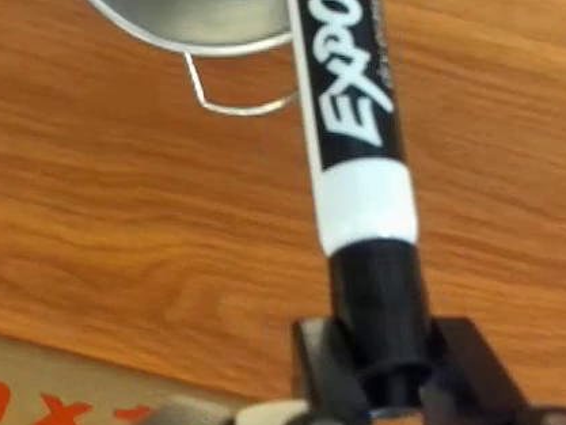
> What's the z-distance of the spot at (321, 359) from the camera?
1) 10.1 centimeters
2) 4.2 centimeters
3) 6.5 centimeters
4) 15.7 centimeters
4
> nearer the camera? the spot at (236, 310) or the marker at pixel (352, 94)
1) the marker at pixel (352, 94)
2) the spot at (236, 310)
1
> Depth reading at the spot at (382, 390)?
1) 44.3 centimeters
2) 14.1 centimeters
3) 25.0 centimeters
2
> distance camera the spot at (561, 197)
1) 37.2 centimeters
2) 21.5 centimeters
1
